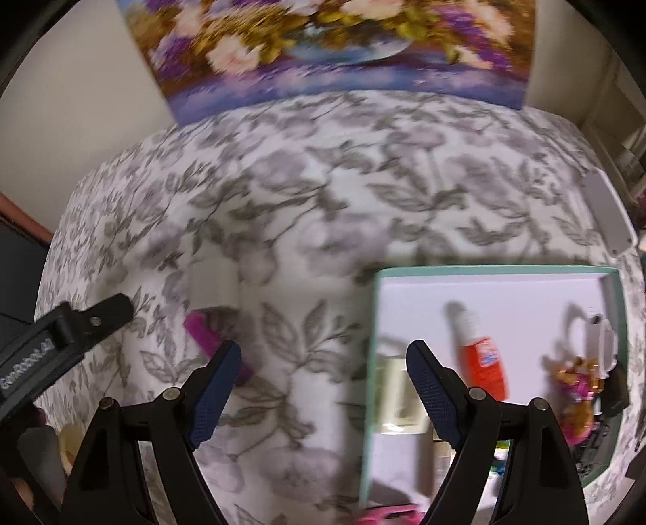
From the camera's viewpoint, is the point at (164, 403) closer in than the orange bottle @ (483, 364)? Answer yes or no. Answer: Yes.
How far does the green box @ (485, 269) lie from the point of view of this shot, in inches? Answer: 6.0 inches.
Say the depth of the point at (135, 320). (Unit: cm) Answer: 22.0 centimetres.
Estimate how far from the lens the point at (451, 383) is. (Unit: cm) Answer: 7.5 centimetres.
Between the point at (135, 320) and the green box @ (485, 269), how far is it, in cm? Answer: 34.1 centimetres.
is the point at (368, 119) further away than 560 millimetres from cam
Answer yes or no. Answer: No.
